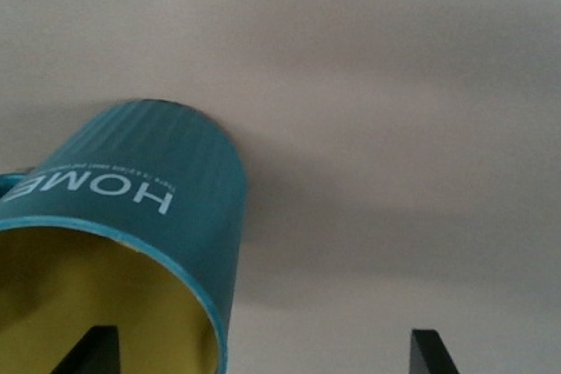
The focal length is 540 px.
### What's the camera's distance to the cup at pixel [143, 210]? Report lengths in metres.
0.141 meters.

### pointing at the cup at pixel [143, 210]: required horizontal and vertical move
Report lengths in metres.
Left: 0.032 meters, then up: 0.046 meters.

